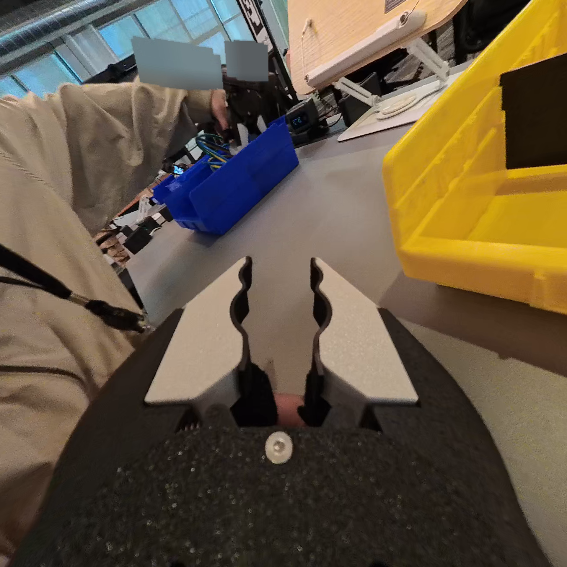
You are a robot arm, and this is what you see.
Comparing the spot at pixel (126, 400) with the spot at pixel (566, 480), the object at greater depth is the spot at pixel (566, 480).
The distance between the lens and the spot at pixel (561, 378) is 111 millimetres.
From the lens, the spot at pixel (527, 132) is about 180 millimetres away.
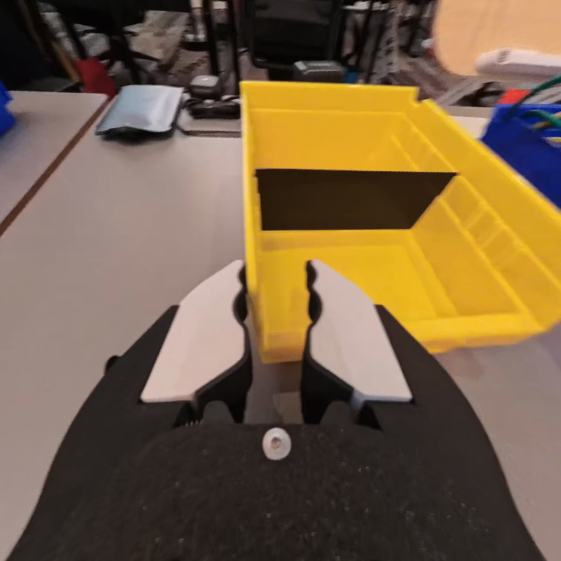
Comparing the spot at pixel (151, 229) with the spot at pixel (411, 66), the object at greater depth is the spot at pixel (411, 66).
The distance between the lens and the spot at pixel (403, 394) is 62 millimetres.
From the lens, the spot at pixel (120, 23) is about 1705 millimetres away.
